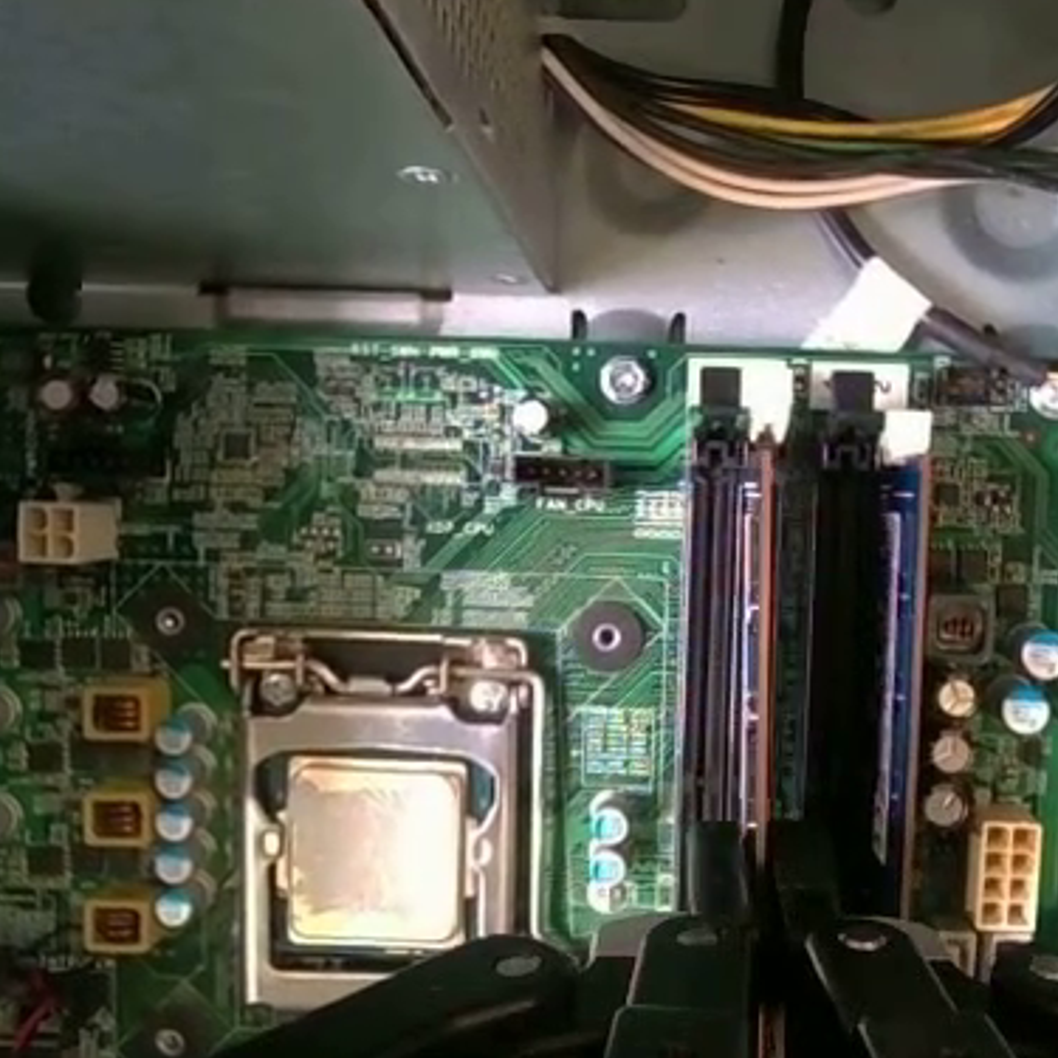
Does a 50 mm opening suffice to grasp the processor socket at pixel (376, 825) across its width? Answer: yes
